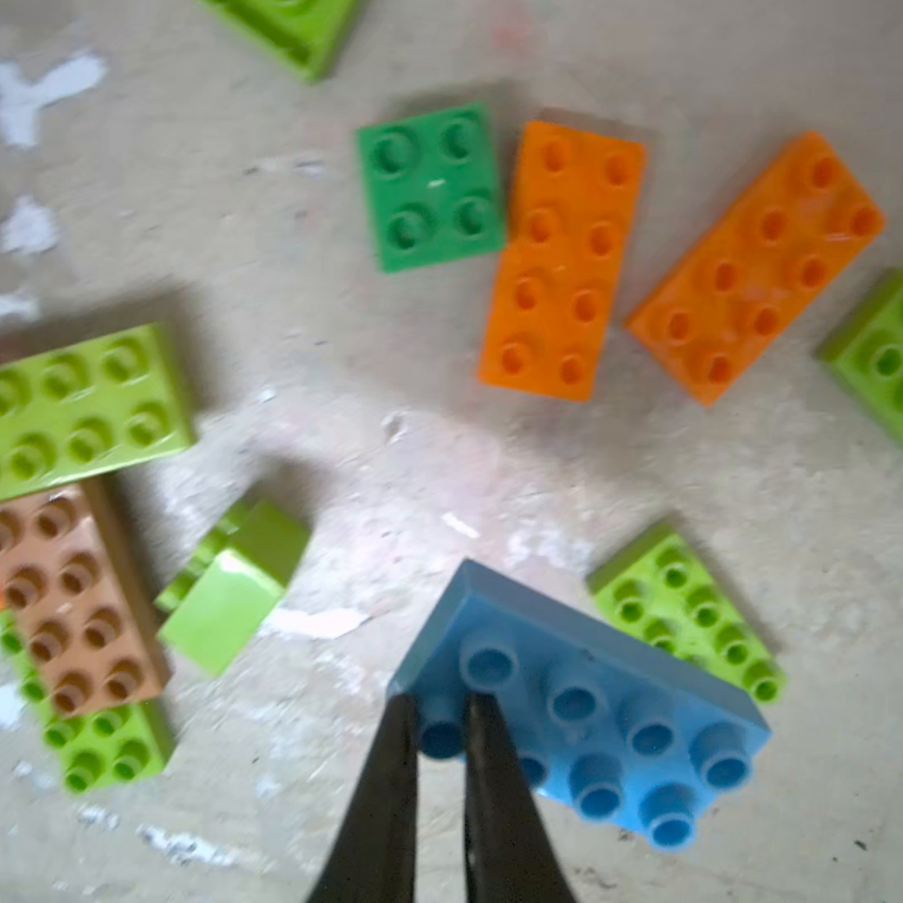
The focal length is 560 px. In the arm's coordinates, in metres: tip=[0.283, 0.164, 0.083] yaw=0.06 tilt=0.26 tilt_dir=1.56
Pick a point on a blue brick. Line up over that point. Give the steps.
Blue brick: pixel (590, 713)
Going straight down, the gripper lands at: (434, 529)
Gap right in the image ≈ 0.024 m
Gap up in the image ≈ 0.005 m, after correcting for the viewing angle (in raw pixels, the point is below the landing spot)
Image right, in the arm's axes = (cos(yaw), sin(yaw)) = (cos(0.06), sin(0.06)) = (0.998, 0.060)
Image up, in the arm's axes = (-sin(yaw), cos(yaw)) = (-0.060, 0.998)
Move = gap right × image right + gap up × image up = 0.024 × (0.998, 0.060) + 0.005 × (-0.060, 0.998) = (0.024, 0.006) m
Goal = tip + move = (0.283, 0.164) + (0.024, 0.006) = (0.307, 0.170) m
Distance to move = √(0.024² + 0.006²) = 0.025 m
Lined up before the move (within 0.02 m)? 0.025 ≥ 0.02, so no
